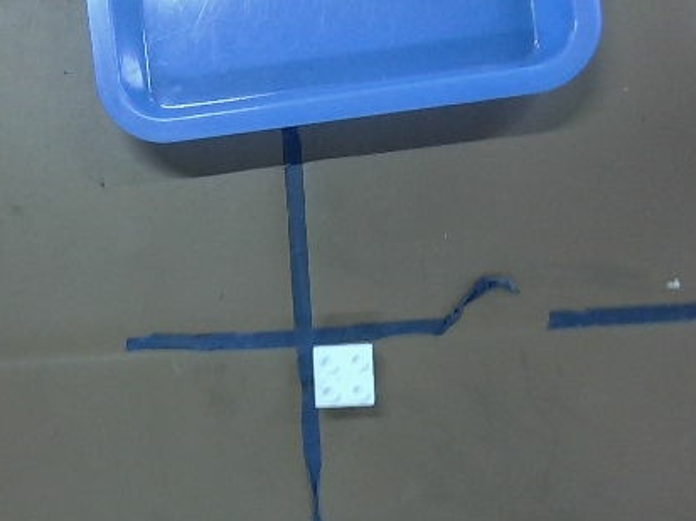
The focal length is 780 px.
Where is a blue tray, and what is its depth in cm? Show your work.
Location: (240, 19)
Edges: (90, 23), (599, 23)
Size in the image = 599 - 90 = 509 px
Actual size ≈ 26.4 cm
Depth = focal length · actual size / size in the image = 780 · 26.4 / 509 = 40.5 cm
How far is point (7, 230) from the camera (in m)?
0.450
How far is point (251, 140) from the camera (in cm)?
44.0
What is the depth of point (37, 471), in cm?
44.9
